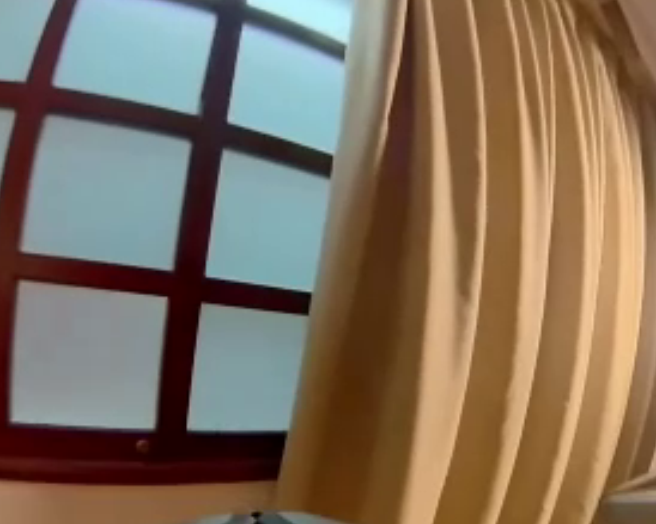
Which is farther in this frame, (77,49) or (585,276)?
(585,276)

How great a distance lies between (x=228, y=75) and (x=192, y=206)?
0.24 metres

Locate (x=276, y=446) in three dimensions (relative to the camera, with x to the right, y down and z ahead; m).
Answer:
(-0.083, 0.320, 0.568)

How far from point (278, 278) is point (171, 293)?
0.583 ft

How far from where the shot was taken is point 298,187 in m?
0.62

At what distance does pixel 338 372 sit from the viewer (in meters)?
0.49

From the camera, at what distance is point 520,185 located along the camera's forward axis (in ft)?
2.16

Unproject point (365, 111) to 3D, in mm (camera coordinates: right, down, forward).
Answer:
(58, -223, 537)

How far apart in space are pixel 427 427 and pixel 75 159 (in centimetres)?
62.8

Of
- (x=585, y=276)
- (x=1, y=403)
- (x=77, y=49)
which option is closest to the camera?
(x=1, y=403)

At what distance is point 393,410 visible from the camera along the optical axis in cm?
47.2

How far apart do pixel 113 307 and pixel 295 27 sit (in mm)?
594

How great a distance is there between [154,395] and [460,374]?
0.46m

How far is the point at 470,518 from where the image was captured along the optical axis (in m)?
0.58

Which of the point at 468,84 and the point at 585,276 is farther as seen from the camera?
the point at 585,276

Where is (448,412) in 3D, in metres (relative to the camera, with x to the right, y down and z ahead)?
(0.182, 0.212, 0.493)

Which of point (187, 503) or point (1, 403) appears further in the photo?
point (187, 503)

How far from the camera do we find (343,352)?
0.50m

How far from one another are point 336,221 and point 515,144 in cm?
40.6

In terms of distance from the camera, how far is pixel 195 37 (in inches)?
21.42

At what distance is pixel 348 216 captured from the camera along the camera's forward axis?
20.42 inches

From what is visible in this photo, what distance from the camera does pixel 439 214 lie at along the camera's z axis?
0.51 metres

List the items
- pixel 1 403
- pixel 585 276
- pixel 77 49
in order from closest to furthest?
1. pixel 1 403
2. pixel 77 49
3. pixel 585 276
